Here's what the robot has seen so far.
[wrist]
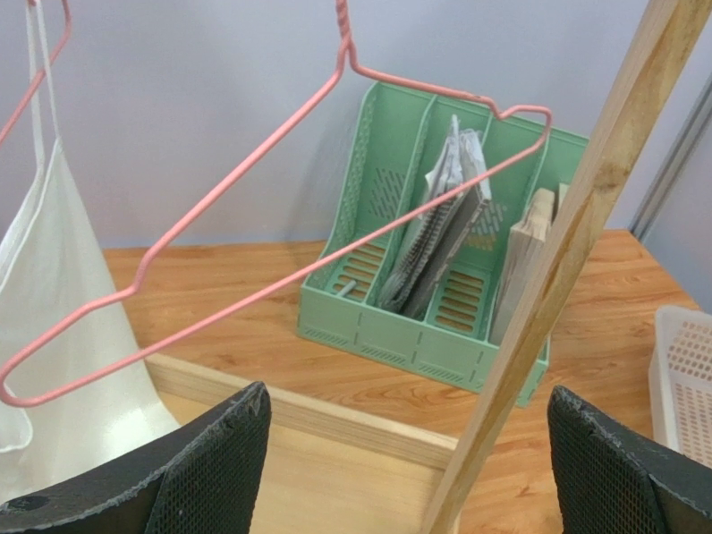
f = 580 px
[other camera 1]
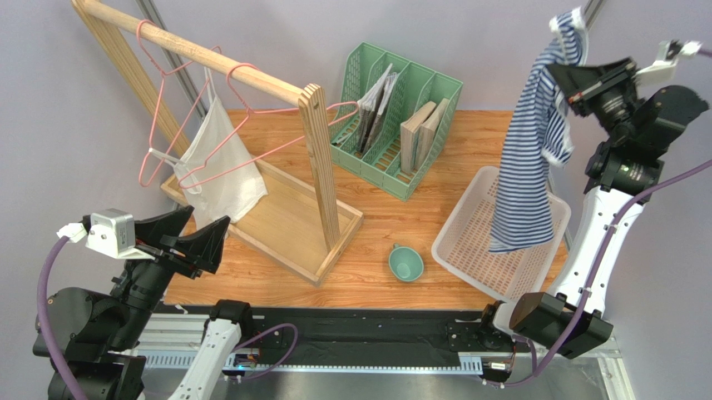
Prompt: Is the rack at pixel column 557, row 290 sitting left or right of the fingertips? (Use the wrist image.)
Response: Right, that's it.

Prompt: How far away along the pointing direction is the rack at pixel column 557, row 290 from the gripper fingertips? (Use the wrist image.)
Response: Close to 0.147 m.

